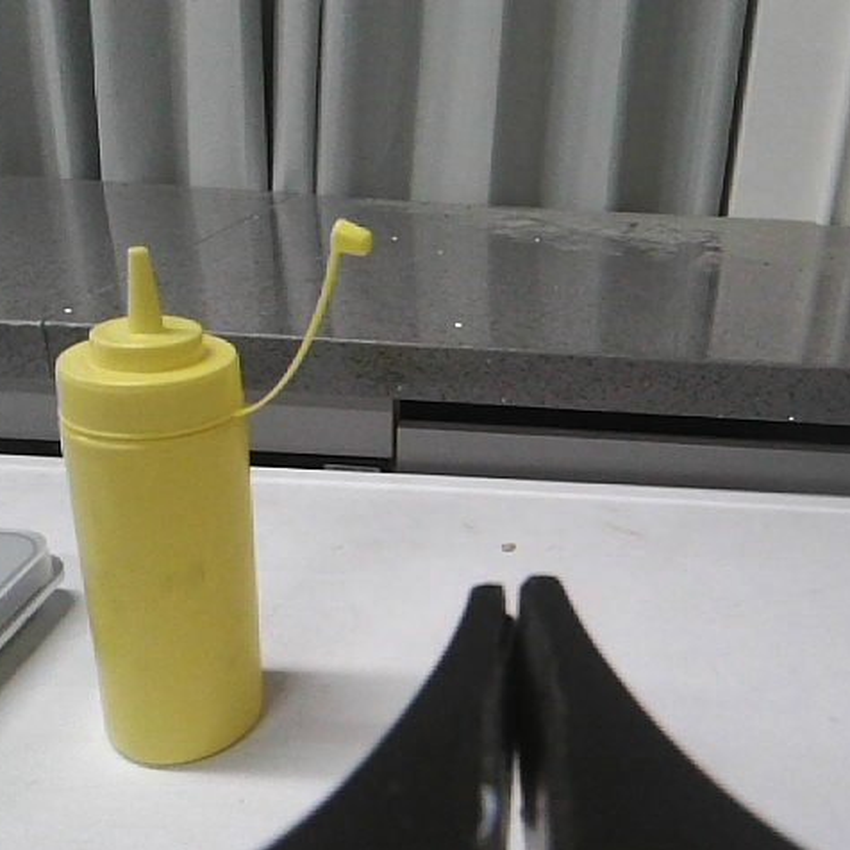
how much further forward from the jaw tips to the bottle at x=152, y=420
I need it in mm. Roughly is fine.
177 mm

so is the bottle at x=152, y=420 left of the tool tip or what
yes

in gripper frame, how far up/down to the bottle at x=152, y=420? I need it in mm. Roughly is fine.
37 mm down

